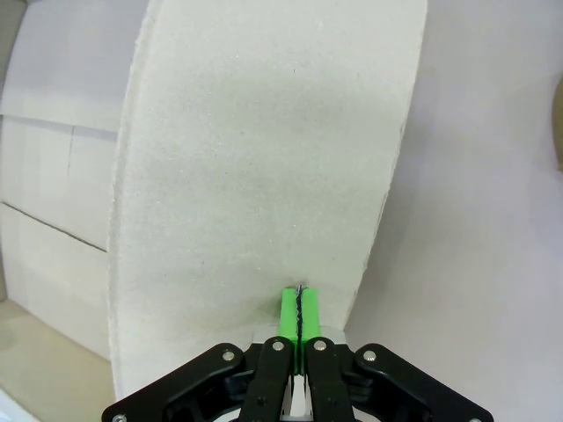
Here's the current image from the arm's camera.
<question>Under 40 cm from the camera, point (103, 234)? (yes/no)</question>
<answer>yes</answer>
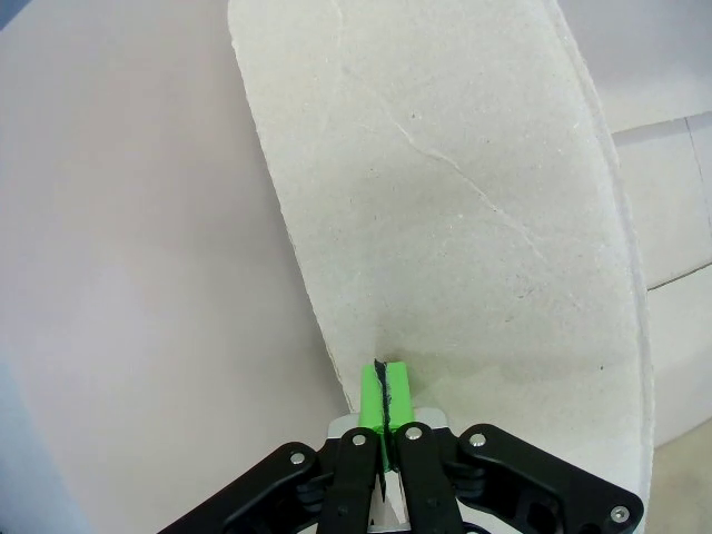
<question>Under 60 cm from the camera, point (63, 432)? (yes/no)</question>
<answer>yes</answer>
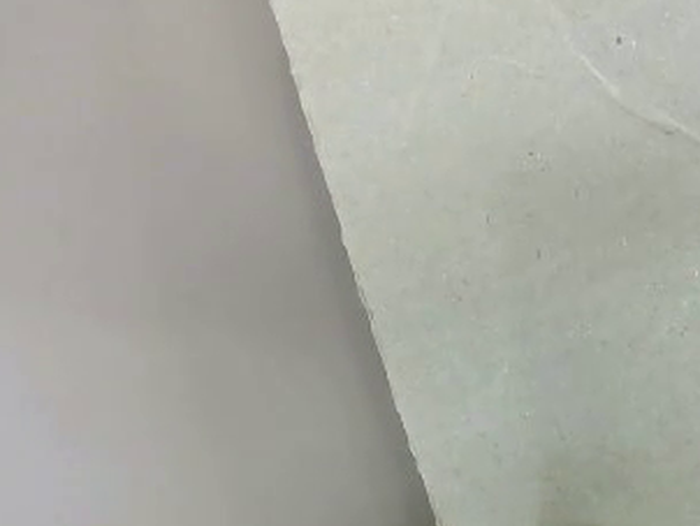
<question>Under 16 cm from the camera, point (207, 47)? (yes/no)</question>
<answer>no</answer>
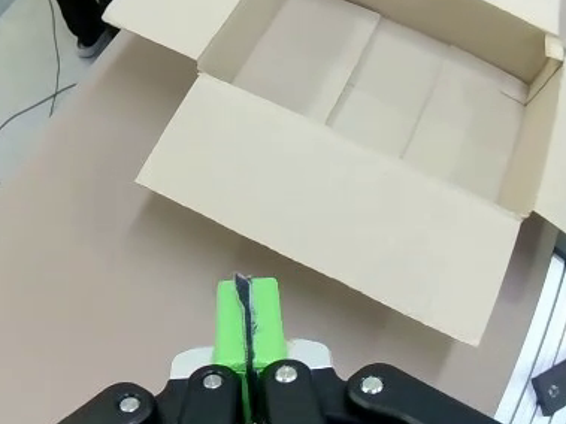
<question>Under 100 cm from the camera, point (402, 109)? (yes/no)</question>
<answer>yes</answer>
